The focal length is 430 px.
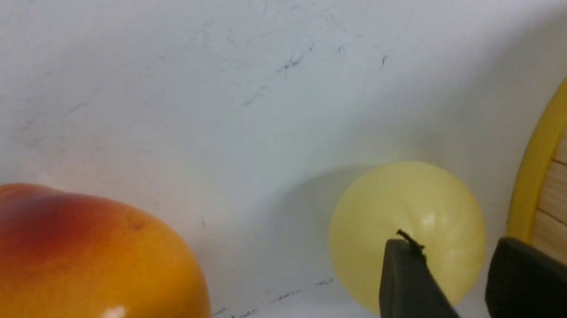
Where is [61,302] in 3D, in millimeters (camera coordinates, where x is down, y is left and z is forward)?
(33, 51, 100)

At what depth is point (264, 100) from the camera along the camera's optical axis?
0.16 metres

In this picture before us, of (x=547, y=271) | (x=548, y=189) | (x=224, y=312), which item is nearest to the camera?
(x=547, y=271)

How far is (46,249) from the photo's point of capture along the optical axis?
0.10 metres

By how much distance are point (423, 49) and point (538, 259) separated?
83mm

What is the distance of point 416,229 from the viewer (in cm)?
13.0

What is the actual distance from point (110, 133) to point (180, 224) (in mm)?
43

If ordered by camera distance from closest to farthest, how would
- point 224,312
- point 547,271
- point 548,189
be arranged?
point 547,271
point 548,189
point 224,312

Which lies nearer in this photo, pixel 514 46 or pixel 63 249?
pixel 63 249

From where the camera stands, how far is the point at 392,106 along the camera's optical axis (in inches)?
6.28

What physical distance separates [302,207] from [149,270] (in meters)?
0.07

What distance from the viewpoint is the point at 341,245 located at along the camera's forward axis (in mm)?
142

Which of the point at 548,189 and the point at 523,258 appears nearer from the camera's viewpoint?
the point at 523,258

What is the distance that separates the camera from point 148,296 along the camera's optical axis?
11.6 centimetres

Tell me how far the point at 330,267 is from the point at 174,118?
0.08 meters

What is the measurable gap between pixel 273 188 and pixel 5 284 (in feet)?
0.30

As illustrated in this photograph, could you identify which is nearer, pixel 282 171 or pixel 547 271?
pixel 547 271

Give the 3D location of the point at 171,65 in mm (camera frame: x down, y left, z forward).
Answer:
(-34, 40, 156)

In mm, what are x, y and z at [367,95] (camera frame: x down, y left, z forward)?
(-23, -31, 159)

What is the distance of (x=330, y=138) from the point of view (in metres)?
0.16

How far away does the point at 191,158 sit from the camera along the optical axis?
0.16m

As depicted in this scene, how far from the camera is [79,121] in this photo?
15.9cm
